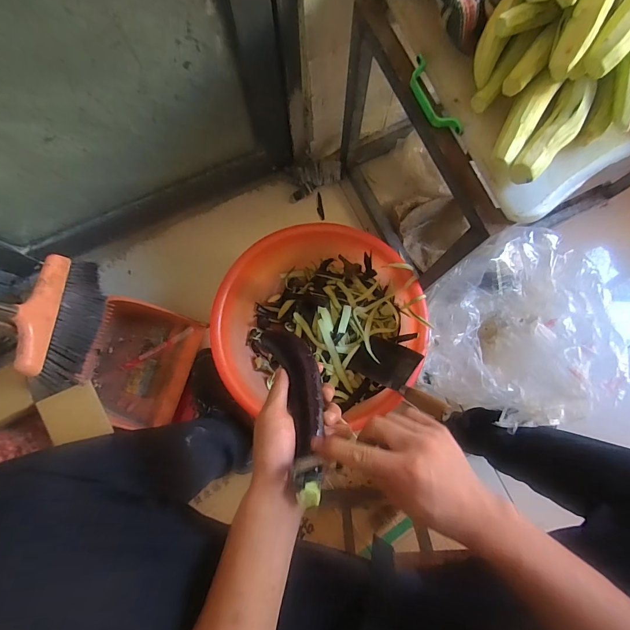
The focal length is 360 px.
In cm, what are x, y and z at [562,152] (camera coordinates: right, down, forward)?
(33.5, -21.6, 47.2)

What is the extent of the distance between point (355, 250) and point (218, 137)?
1.198 feet

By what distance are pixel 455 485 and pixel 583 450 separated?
38.3cm

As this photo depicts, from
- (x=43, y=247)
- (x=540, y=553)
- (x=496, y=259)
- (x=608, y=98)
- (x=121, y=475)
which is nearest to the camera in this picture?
(x=540, y=553)

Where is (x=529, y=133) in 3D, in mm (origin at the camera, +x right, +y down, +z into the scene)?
(279, -232, 457)

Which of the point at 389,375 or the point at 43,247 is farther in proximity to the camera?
the point at 43,247

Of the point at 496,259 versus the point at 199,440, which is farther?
the point at 496,259

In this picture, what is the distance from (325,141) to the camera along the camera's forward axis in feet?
2.910

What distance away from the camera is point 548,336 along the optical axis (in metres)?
0.767

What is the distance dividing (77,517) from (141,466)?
0.077 meters

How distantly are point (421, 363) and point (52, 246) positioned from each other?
0.827 meters

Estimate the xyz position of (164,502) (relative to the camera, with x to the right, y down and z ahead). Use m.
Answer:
(-0.159, 0.204, 0.389)

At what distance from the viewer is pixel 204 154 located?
81.8 centimetres

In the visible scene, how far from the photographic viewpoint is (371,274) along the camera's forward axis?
81.7cm

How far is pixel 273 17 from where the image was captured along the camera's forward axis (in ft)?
1.860

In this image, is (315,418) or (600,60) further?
(600,60)

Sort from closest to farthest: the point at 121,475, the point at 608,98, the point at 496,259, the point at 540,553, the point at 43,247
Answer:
the point at 540,553 < the point at 121,475 < the point at 608,98 < the point at 496,259 < the point at 43,247

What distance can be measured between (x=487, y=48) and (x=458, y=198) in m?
0.177

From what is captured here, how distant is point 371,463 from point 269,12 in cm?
63.8

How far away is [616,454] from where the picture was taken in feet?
1.638

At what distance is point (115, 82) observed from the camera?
568 millimetres

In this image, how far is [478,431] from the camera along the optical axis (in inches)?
27.50

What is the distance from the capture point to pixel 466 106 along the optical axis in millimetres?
493
